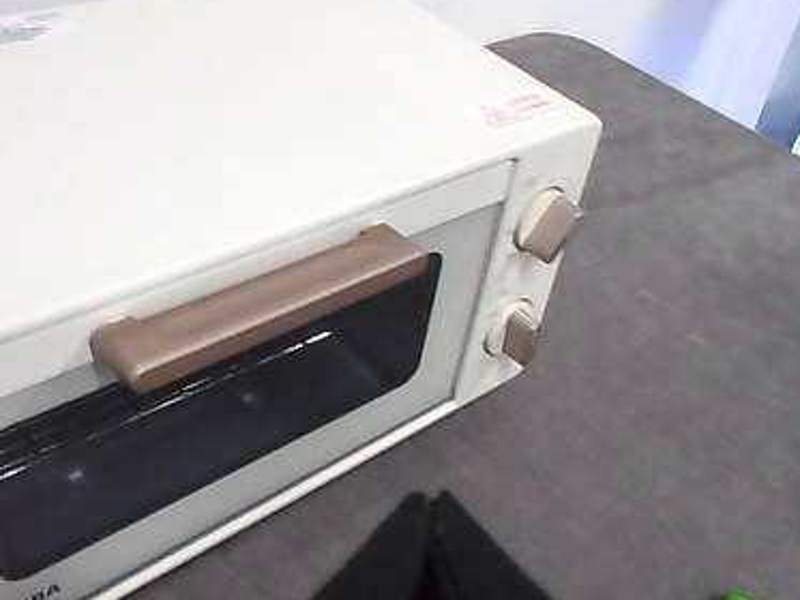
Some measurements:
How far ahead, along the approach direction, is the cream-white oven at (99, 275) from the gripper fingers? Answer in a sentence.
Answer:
The cream-white oven is 0.214 metres ahead.
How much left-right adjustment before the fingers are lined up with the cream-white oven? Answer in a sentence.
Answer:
It comes to 0.113 metres to the left.
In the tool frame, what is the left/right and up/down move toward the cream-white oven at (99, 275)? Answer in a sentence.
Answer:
Move the gripper 0.113 metres to the left and 0.029 metres down.
